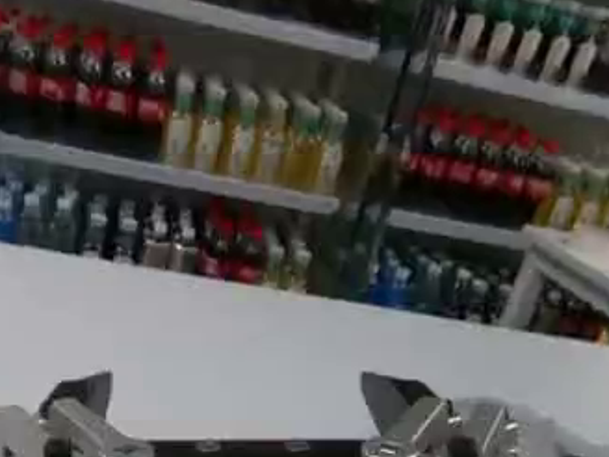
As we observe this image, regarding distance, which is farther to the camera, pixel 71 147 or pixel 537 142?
pixel 537 142

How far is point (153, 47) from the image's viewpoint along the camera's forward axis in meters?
1.52

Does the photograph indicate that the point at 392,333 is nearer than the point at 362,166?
Yes

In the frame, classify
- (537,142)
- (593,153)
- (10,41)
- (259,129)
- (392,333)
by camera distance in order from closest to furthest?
(392,333) → (10,41) → (259,129) → (537,142) → (593,153)

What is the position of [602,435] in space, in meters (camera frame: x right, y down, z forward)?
(0.264, 0.187, 0.598)

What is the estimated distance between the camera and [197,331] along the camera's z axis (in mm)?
550

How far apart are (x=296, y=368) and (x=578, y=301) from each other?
140.6 cm

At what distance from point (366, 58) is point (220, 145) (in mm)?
385

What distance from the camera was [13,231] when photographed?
131.4cm

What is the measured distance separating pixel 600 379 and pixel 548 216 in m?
1.00

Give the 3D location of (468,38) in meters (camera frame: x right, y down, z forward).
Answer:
(0.368, -0.437, 1.489)

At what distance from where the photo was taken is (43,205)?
132.2 centimetres

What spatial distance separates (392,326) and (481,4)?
1041 mm

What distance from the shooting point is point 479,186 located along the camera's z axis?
5.198 feet

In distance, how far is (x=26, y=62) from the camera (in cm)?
122.7

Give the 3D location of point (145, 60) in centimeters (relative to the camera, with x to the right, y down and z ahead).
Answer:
(-35.5, -37.5, 133.2)

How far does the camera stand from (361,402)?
1.718 ft

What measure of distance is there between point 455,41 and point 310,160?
0.43m

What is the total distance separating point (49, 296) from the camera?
529 mm

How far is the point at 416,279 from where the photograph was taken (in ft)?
5.31

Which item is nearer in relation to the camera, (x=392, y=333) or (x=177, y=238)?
(x=392, y=333)

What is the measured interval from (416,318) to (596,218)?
44.80 inches

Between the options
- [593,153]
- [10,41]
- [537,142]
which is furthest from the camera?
[593,153]
